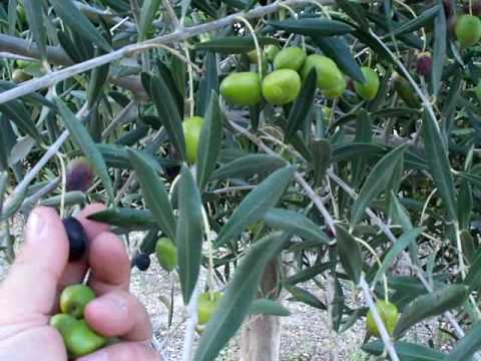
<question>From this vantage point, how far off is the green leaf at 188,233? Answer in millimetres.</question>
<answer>The green leaf at 188,233 sits about 412mm away.</answer>
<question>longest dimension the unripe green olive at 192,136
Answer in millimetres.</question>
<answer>Approximately 22mm.</answer>
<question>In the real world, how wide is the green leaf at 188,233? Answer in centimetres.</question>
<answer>Around 1cm across.</answer>
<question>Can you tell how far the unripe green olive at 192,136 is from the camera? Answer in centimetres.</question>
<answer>I'd say 49cm.</answer>
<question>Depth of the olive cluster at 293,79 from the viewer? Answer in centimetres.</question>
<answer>About 51cm.</answer>
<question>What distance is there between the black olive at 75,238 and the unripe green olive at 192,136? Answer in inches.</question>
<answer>Somewhere around 4in.</answer>
